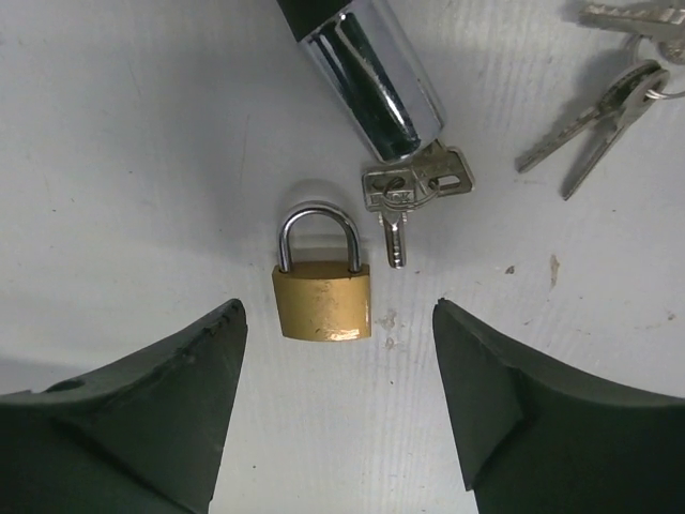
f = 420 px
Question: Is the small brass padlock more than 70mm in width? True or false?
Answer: False.

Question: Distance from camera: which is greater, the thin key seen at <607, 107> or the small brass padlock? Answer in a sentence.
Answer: The farther one is the small brass padlock.

